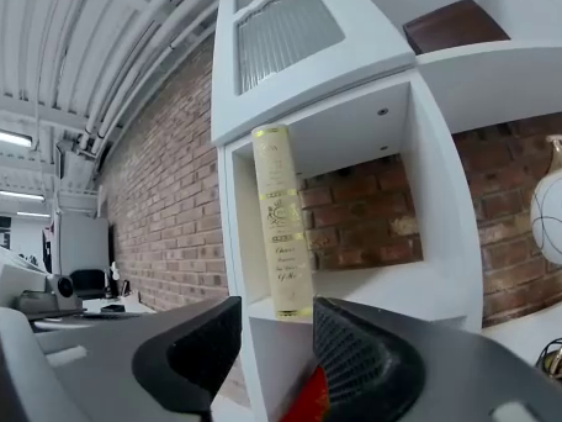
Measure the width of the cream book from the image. About 4.3 centimeters.
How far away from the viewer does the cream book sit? About 19.8 centimeters.
